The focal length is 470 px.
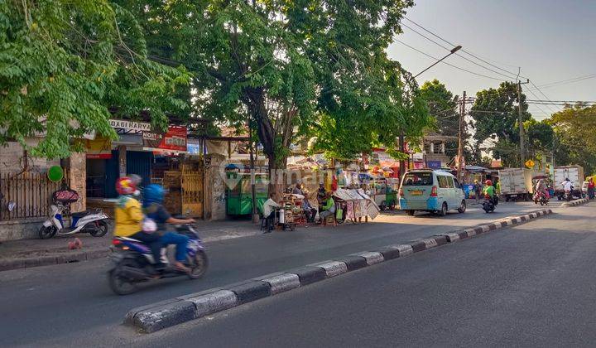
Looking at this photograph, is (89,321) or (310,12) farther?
(310,12)

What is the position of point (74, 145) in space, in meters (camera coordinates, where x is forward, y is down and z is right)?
(10.29, -0.62, -4.86)

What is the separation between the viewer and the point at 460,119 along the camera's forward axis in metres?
33.3

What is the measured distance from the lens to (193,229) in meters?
7.63

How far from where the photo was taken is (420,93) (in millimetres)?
17547

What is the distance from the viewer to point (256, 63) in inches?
563

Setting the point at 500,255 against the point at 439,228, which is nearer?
the point at 500,255

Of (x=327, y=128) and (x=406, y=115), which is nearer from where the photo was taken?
(x=406, y=115)

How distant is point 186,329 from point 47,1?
600cm

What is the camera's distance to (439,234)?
13.1 m

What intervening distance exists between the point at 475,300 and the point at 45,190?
12246 mm

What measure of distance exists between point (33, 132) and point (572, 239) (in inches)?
501

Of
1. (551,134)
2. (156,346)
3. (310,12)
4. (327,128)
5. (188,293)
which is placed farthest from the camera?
(551,134)

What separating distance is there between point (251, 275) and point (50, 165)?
9.22 m

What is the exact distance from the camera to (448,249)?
10.8m

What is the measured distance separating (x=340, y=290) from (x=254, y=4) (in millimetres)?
11159

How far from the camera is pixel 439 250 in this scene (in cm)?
1066

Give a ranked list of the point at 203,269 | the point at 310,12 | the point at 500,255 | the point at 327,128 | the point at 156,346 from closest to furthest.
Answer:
the point at 156,346 < the point at 203,269 < the point at 500,255 < the point at 310,12 < the point at 327,128

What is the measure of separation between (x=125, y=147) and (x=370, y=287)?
12796 millimetres

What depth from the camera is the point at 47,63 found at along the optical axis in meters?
7.31

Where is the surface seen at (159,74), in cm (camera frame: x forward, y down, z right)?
(972, -205, -285)

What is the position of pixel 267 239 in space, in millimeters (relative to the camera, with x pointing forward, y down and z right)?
(13289, 1829, -850)

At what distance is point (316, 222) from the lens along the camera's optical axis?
17672mm
